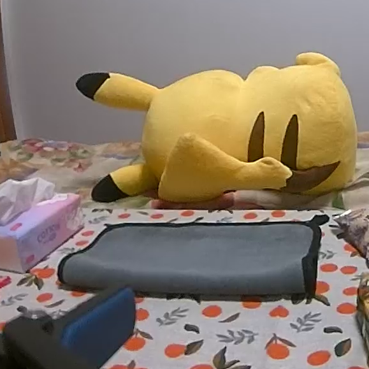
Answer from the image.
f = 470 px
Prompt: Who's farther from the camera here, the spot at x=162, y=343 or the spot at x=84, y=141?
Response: the spot at x=84, y=141

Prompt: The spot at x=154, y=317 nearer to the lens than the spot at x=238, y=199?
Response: yep

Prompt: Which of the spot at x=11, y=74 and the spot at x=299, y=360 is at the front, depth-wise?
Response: the spot at x=299, y=360

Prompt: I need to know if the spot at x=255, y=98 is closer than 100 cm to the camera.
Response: yep

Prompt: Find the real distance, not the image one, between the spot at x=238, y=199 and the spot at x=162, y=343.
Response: about 41.1 cm

